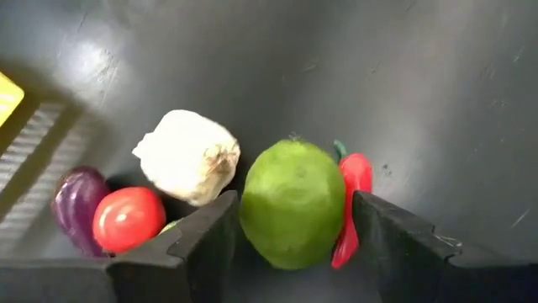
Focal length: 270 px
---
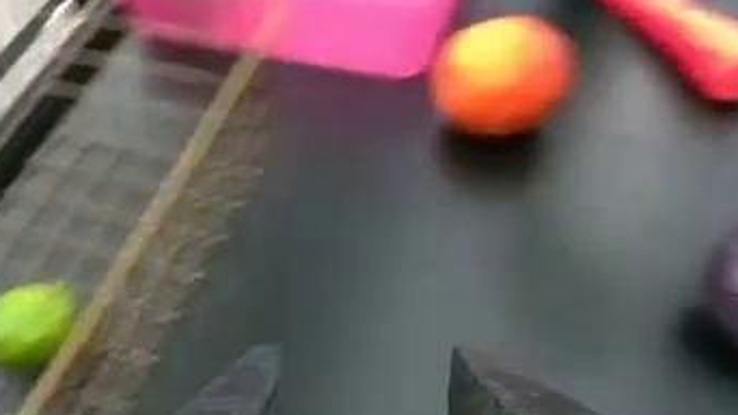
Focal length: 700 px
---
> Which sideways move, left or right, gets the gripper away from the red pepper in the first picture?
left
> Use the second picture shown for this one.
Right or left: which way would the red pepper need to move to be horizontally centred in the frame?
left
